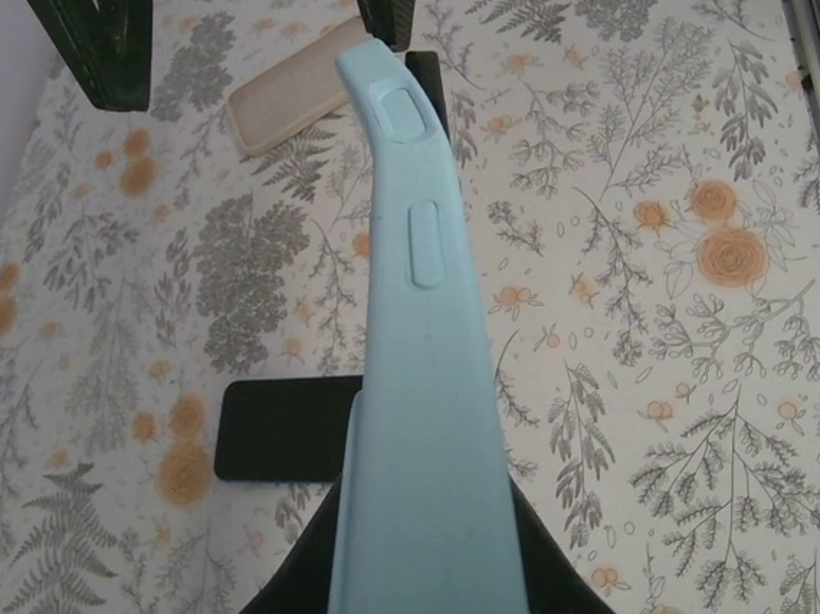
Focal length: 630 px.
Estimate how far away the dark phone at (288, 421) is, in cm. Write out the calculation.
Physical size ≈ 6.9 cm
Opposite edges: (287, 480), (289, 378)
Apparent size = sqrt((289 - 287)^2 + (480 - 378)^2) = 102 px
Depth = focal length * physical size / apparent size = 630 * 6.9 / 102 = 42.6 cm
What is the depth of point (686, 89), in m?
0.437
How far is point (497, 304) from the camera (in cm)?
42.4
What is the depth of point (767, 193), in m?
0.394
